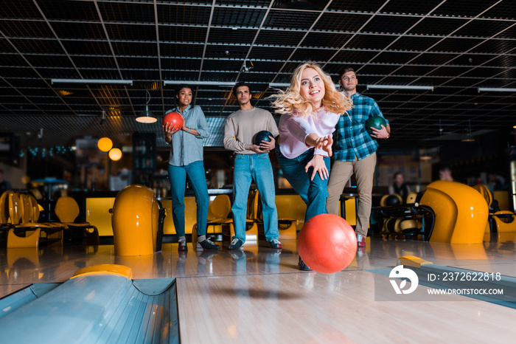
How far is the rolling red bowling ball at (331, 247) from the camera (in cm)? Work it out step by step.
Opposite edges: (297, 244), (357, 244)
True size ≈ 20.7 cm
Apparent size = 357 − 297 = 60 px
Focal length ≈ 400 px
Distance from the camera = focal length × true size / apparent size = 400 × 20.7 / 60 = 138.0 cm
